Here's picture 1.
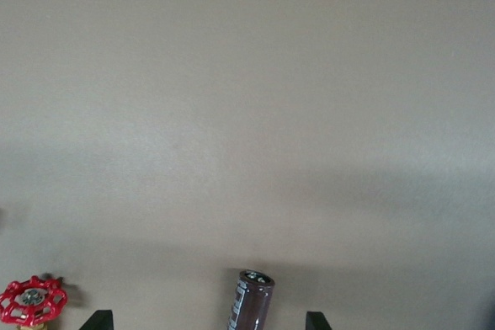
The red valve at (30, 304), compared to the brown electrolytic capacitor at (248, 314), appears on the left side in the image.
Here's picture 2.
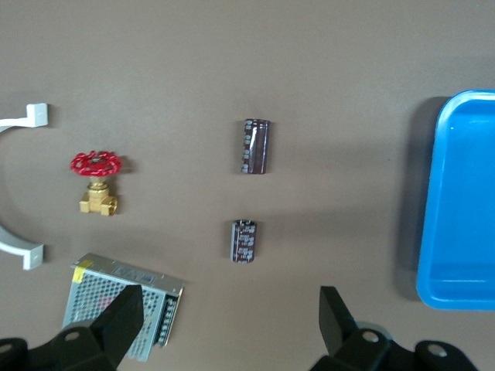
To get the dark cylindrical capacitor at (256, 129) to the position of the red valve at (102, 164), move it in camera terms 17.1 cm to the left, 3.9 cm down and 0.2 cm back.
